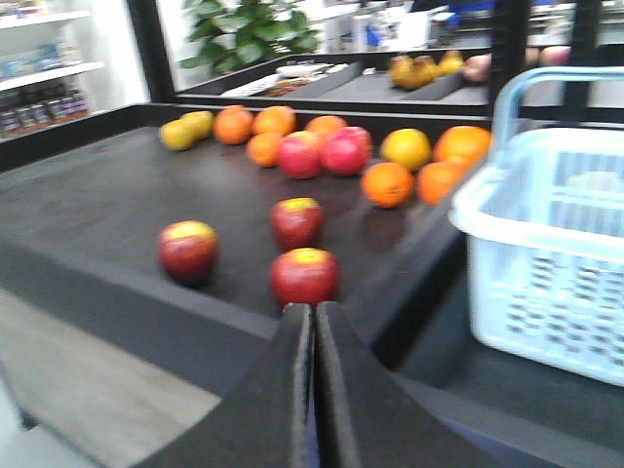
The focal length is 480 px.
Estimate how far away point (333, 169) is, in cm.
92.8
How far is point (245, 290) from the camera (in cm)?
62.7
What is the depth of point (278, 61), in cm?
208.5
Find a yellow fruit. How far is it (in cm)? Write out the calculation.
Pixel: (406, 146)
Opposite edges: (386, 137), (428, 157)
Size in the image = sqrt((428 - 386)^2 + (157 - 137)^2) = 47 px
Real size ≈ 8.6 cm
Distance from the camera = focal length * real size / size in the image = 480 * 8.6 / 47 = 87.8 cm
